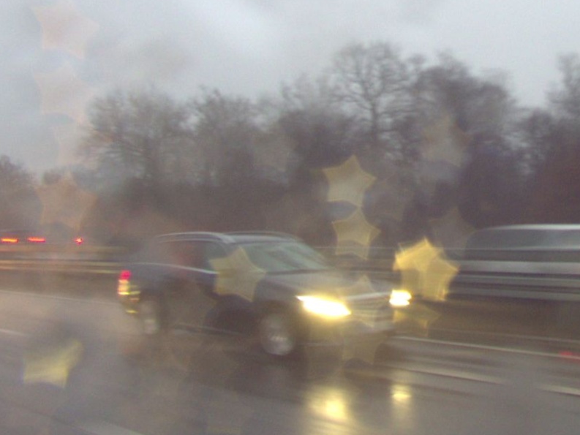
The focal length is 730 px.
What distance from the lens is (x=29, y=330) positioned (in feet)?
42.0

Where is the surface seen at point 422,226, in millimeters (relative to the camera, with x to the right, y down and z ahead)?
(8536, 553, 46298)

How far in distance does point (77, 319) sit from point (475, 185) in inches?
1259

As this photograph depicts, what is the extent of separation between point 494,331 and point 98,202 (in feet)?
212

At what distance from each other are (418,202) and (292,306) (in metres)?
37.6

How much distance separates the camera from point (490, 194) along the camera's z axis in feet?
141

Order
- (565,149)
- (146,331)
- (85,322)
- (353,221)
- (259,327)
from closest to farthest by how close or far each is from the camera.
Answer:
1. (259,327)
2. (146,331)
3. (85,322)
4. (565,149)
5. (353,221)

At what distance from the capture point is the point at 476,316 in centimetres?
1049

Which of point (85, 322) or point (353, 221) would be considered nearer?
point (85, 322)

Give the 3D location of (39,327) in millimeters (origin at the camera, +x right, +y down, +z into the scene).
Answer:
(-4045, 1769, 12715)

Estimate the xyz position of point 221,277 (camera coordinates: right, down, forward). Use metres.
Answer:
(-0.89, 0.78, 10.03)

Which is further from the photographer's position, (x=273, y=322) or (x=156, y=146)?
(x=156, y=146)

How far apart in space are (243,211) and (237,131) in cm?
623

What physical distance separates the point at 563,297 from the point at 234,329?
463cm

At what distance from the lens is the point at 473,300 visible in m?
11.8

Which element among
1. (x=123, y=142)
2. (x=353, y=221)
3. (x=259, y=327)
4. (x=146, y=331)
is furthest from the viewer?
(x=123, y=142)

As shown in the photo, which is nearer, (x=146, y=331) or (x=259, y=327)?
(x=259, y=327)

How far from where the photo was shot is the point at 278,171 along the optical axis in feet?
195

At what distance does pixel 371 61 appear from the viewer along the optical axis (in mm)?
2423

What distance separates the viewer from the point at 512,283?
10619 mm

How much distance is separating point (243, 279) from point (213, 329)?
0.76m

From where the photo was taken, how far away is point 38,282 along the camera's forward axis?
22.3 meters

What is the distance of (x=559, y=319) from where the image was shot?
9.95m
